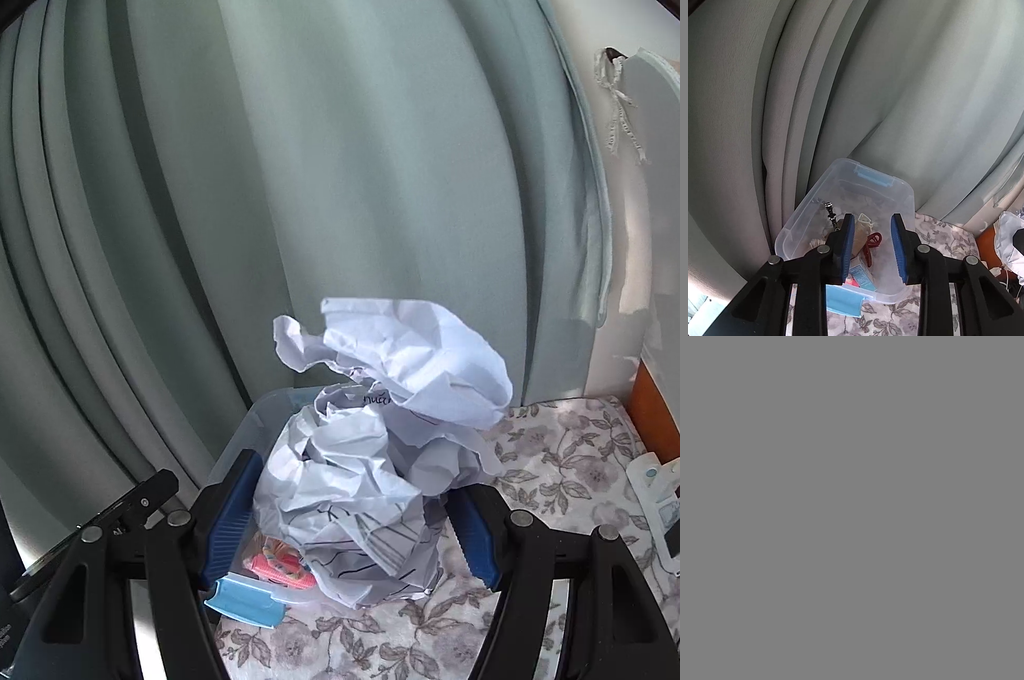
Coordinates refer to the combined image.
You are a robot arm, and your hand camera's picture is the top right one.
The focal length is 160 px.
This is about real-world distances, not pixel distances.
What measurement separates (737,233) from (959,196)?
533 mm

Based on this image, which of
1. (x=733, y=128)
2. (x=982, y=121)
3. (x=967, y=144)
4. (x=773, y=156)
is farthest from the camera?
(x=967, y=144)

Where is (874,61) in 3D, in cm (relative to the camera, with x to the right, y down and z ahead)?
(3.4, -22.8, 29.4)

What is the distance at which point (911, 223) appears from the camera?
0.26 metres

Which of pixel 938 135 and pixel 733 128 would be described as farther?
pixel 938 135

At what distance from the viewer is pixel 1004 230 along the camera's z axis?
34.5 centimetres

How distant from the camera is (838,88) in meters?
0.33

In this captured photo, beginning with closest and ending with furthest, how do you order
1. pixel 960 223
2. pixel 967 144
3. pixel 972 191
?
1. pixel 967 144
2. pixel 972 191
3. pixel 960 223

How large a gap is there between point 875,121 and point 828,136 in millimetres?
125

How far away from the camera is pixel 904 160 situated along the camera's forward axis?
394mm

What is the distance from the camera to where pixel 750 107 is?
0.14 metres

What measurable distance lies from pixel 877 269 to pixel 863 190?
18.6cm

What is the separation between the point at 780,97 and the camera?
174 millimetres

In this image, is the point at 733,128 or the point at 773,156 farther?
the point at 773,156

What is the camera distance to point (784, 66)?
0.15m

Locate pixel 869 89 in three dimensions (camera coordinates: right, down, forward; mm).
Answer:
(28, -176, 336)

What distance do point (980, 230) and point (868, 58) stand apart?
0.70 m

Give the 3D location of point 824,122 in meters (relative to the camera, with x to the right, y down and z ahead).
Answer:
(-0.078, -0.113, 0.388)

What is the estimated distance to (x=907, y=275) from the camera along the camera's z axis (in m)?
0.07

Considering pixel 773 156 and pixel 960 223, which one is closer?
pixel 773 156

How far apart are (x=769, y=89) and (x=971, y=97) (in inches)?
15.21

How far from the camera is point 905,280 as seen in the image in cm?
6.6

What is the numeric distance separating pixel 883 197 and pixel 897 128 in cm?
16.5
